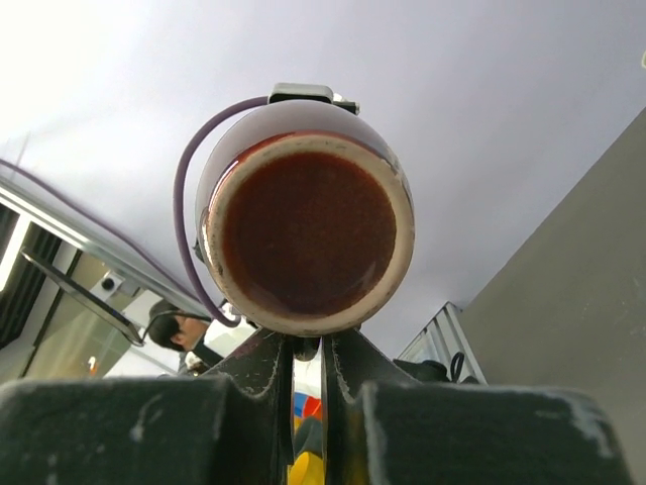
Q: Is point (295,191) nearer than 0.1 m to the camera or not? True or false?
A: True
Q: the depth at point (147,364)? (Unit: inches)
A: 134.8 in
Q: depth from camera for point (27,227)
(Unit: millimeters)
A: 2806 mm
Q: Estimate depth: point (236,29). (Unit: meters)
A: 0.623 m
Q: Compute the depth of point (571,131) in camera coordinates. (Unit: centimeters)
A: 63.0 cm
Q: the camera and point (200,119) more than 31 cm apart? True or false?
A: True
